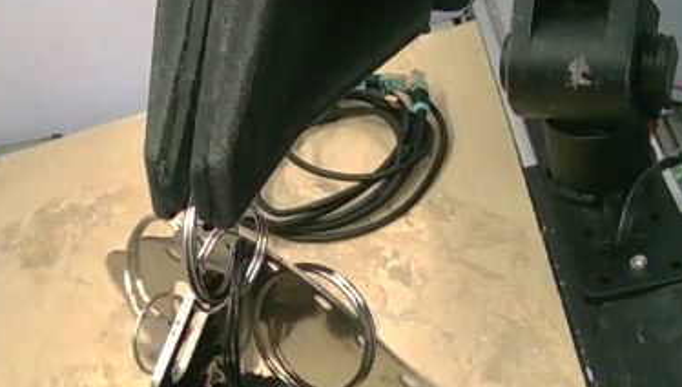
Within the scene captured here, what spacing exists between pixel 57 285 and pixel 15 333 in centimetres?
5.0

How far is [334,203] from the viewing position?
581 millimetres

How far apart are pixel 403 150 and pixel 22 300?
0.332 m

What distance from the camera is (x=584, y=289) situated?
18.67 inches

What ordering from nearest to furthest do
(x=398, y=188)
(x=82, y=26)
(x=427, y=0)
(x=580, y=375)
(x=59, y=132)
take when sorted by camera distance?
1. (x=427, y=0)
2. (x=580, y=375)
3. (x=398, y=188)
4. (x=82, y=26)
5. (x=59, y=132)

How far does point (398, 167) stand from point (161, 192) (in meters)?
0.482

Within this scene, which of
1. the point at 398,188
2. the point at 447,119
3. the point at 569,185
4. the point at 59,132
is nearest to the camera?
the point at 569,185

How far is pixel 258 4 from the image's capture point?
0.358 ft

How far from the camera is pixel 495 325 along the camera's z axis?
1.586 feet

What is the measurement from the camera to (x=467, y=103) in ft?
2.111

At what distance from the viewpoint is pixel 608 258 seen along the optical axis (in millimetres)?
485

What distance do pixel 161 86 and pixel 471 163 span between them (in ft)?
1.632

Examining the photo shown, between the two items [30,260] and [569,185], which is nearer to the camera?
[569,185]

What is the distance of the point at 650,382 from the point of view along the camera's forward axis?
42.6 cm

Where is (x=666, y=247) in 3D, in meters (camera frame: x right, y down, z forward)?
(0.194, 0.033, 0.478)

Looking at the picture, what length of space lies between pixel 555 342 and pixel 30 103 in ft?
1.998

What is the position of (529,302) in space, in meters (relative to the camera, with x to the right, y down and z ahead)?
(0.117, 0.068, 0.491)

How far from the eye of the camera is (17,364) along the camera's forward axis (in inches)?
22.65

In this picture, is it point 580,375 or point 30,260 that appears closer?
point 580,375

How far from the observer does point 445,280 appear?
0.519 m

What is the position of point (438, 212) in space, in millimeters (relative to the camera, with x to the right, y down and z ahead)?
(69, 15, 565)

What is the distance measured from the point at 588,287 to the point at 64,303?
393 millimetres

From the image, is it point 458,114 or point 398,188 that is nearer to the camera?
point 398,188
